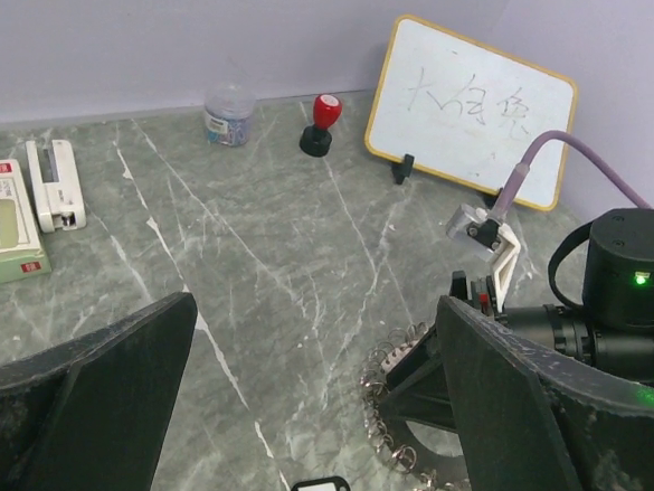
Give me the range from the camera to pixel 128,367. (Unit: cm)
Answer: 10.3 centimeters.
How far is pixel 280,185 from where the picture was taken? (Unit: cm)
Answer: 52.9 centimeters.
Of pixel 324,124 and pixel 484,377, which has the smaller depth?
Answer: Pixel 484,377.
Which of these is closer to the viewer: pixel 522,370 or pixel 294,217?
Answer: Pixel 522,370.
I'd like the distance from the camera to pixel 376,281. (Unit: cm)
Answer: 47.9 centimeters.
